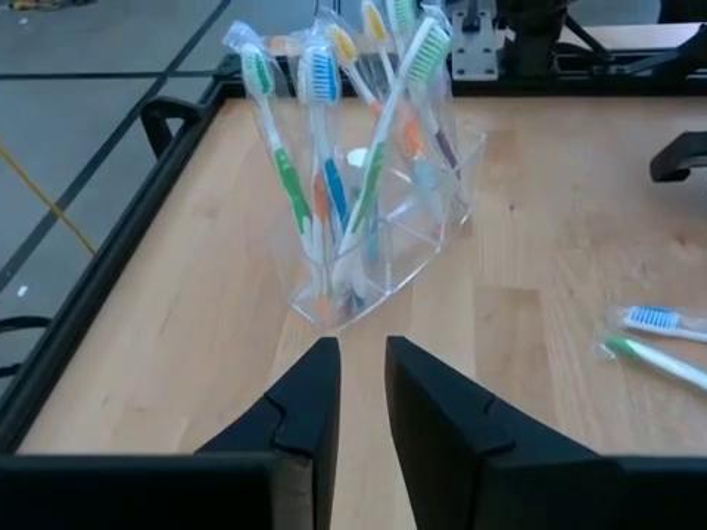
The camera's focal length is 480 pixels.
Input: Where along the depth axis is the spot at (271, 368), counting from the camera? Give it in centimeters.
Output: I'd say 33.6cm.
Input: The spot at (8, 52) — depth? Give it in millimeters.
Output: Roughly 2907mm from the viewpoint.
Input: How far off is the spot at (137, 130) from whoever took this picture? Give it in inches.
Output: The depth is 85.0in.
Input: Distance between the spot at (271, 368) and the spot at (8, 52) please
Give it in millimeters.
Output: Close to 3679mm.
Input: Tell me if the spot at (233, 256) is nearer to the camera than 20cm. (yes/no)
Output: no
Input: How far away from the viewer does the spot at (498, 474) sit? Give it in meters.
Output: About 0.055m.
